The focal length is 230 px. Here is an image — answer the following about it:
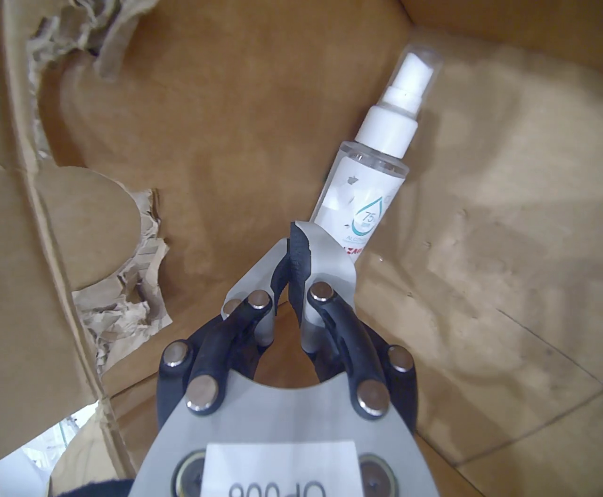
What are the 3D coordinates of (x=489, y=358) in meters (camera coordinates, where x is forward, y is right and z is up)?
(0.119, 0.114, -0.064)

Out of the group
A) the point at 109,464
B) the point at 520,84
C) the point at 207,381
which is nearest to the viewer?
the point at 207,381

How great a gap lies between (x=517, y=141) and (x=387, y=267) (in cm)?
9.3

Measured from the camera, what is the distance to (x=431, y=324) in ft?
0.453

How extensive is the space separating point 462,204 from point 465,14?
0.293ft

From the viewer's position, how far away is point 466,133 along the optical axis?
0.349 ft

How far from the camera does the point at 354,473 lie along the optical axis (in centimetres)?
4.9

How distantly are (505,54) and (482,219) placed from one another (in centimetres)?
7.7

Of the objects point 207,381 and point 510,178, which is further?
point 510,178

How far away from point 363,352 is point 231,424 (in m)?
0.040

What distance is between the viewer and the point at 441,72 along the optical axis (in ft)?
0.354

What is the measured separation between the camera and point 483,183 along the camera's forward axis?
0.345ft

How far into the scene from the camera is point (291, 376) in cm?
17.9

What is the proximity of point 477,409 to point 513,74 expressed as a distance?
0.599ft

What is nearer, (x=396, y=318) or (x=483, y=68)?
(x=483, y=68)

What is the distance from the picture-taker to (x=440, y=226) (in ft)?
0.403

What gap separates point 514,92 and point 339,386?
14.2 cm

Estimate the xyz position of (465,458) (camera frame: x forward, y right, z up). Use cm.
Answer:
(13.5, 11.9, -14.3)

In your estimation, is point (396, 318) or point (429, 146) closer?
point (429, 146)

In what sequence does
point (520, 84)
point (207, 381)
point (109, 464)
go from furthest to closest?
point (109, 464) > point (520, 84) > point (207, 381)

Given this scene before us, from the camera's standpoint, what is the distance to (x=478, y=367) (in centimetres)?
12.3

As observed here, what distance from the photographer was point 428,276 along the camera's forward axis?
133mm

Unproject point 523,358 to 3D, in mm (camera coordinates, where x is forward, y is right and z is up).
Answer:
(107, 124, -60)
